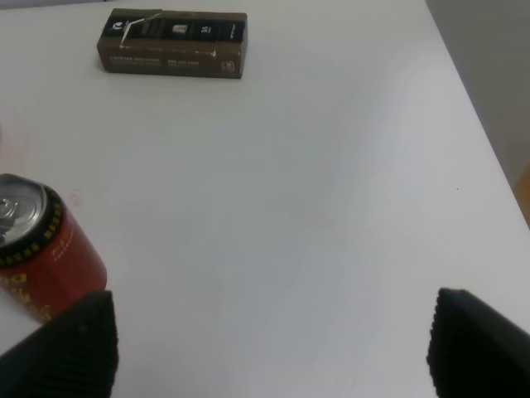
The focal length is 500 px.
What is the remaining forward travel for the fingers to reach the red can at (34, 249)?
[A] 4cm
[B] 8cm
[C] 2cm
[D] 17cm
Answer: [D]
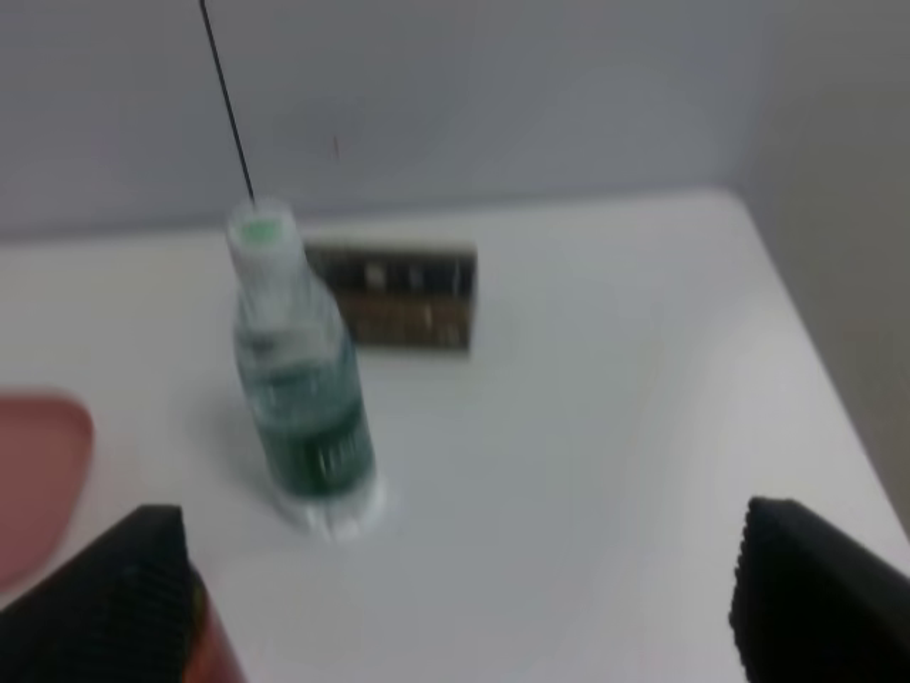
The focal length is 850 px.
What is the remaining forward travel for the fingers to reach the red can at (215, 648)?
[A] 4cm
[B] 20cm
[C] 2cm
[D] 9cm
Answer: [B]
